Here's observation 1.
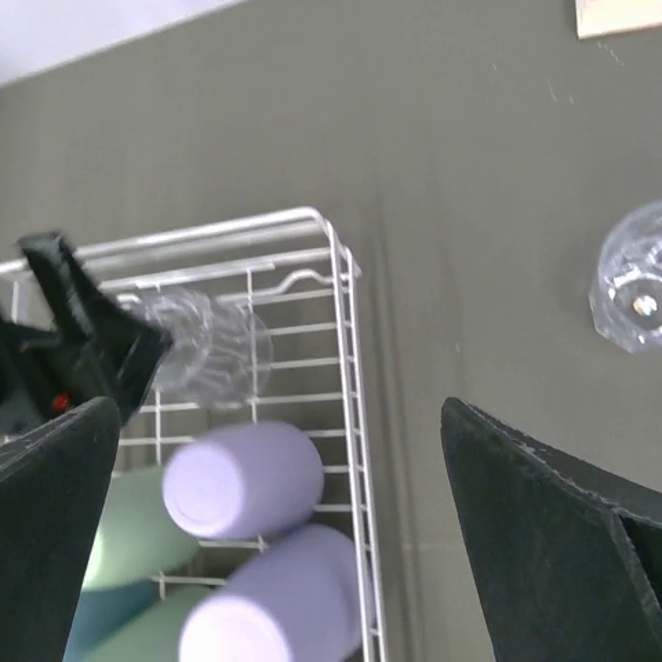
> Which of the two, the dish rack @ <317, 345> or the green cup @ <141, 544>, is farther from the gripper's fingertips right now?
dish rack
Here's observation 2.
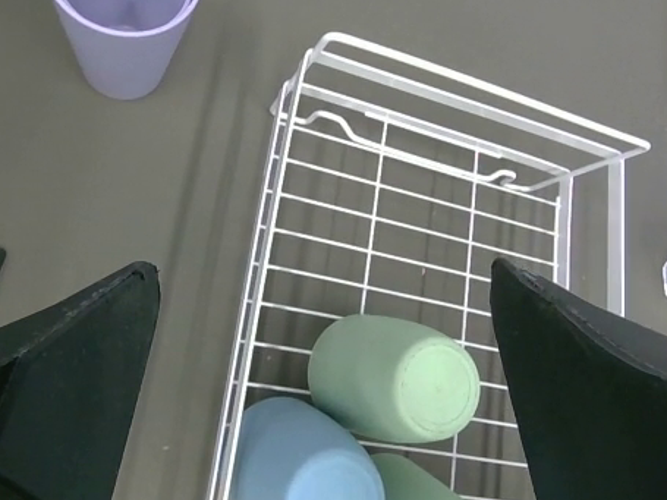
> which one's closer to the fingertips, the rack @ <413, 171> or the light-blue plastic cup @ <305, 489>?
light-blue plastic cup
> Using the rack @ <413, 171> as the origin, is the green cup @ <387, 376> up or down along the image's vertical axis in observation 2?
down
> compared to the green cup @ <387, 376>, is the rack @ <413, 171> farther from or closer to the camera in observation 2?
farther
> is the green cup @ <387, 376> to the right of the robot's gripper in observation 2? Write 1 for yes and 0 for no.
1
